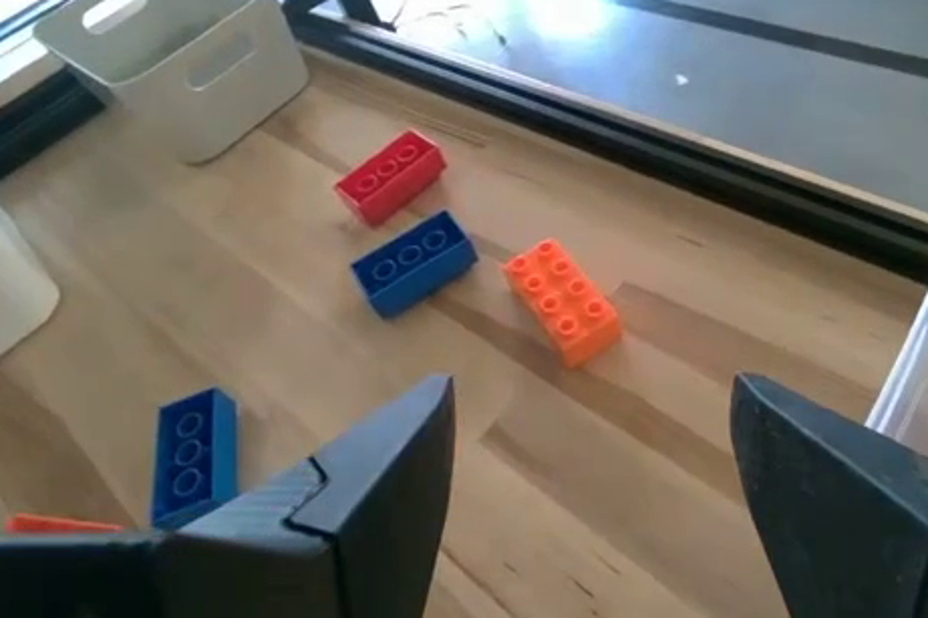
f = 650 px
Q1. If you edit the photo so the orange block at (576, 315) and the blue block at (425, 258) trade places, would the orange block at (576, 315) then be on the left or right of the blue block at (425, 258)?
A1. left

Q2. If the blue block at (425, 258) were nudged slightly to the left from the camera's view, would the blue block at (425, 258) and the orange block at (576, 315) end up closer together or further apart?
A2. further apart

